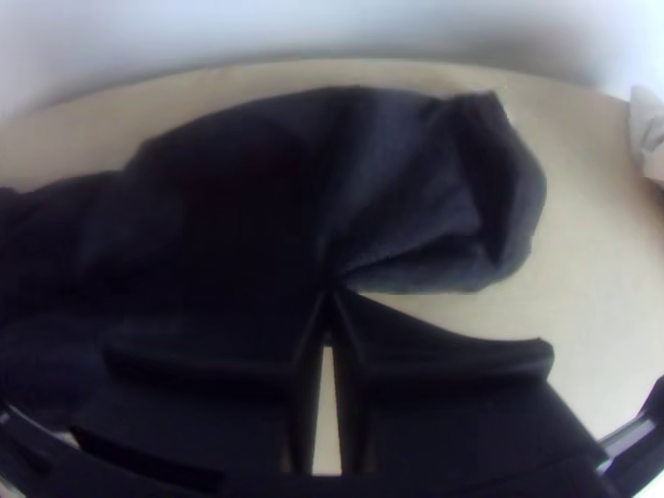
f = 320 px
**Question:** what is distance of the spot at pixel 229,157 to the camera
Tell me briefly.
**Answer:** I'd estimate 21.5 cm.

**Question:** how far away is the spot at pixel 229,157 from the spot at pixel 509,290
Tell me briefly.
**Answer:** Around 21.4 cm.

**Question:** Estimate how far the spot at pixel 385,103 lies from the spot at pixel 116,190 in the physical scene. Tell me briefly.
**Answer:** I'd say 23.0 cm.

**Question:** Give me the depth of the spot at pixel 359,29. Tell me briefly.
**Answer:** Estimated at 33.4 cm.

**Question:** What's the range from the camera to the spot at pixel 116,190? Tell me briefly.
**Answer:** I'd say 22.1 cm.

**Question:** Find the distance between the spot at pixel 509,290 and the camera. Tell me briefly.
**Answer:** 18.0 cm or so.

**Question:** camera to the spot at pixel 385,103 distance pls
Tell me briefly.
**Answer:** Close to 20.8 cm.

